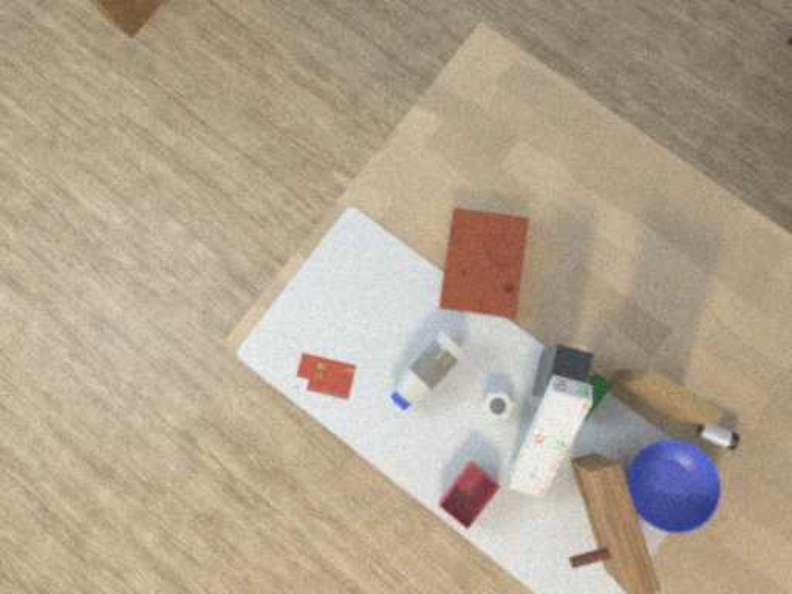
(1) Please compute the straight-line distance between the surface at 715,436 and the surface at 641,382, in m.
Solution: 0.19 meters
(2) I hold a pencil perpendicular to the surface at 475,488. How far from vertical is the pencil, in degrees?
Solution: 0 degrees
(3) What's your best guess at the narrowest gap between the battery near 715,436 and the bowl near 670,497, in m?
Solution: 0.02 meters
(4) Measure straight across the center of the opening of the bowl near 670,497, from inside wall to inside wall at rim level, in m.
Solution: 0.12 meters
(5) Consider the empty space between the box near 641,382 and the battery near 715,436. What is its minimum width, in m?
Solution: 0.04 meters
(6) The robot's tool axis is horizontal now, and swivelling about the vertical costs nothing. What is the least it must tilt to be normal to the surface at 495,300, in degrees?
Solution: 90 degrees
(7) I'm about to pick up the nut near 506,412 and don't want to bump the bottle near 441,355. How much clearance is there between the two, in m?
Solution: 0.06 meters
